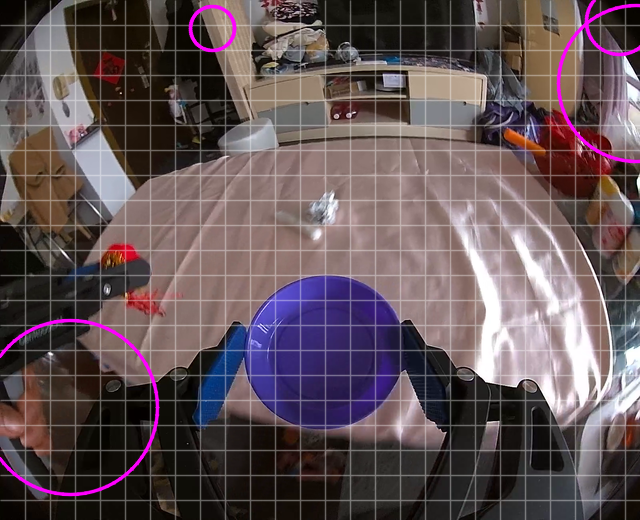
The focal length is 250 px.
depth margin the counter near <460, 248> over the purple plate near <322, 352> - 14.4 cm.
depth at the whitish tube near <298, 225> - 33.3 cm.
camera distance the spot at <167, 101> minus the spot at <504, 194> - 126.9 cm.
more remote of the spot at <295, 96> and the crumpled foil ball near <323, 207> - The spot at <295, 96>.
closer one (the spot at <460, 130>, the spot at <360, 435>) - The spot at <360, 435>.
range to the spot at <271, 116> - 137.7 cm.
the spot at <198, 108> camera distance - 167.1 cm.
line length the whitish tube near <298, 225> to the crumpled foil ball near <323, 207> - 4.4 cm.
